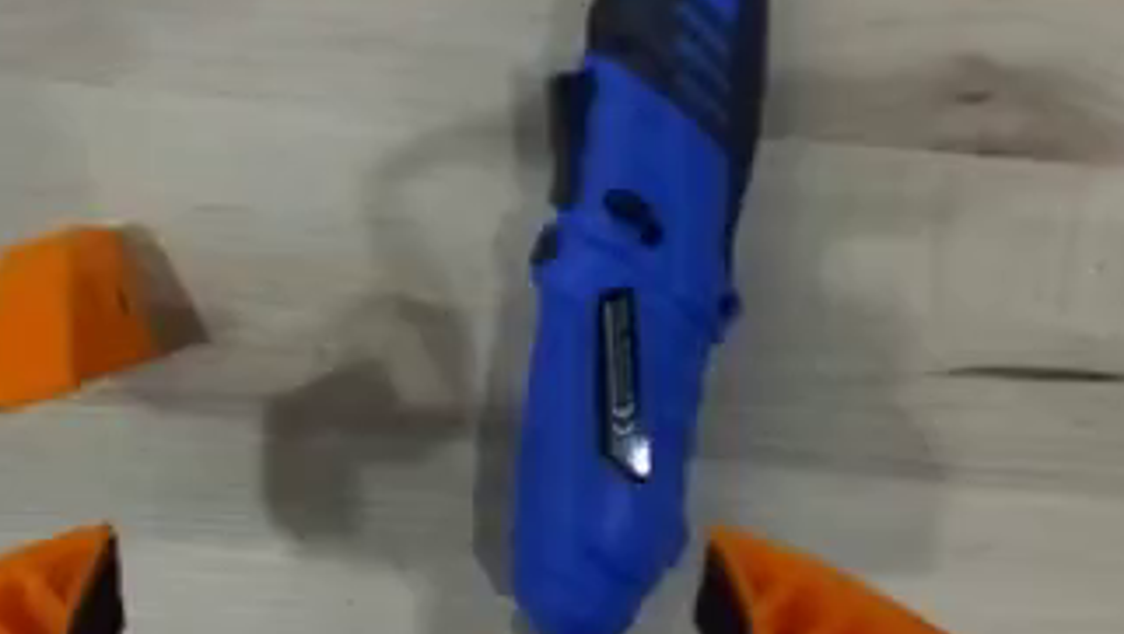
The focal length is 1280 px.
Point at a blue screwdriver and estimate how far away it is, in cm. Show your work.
Pixel: (653, 110)
Endpoints: (533, 275), (735, 298)
Size in the image = sqrt((735 - 533)^2 + (298 - 275)^2) = 203 px
Actual size ≈ 5.3 cm
Depth = focal length * actual size / size in the image = 1280 * 5.3 / 203 = 33.4 cm
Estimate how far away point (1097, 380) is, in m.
0.367
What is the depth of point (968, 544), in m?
0.378
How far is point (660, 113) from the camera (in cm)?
32.3
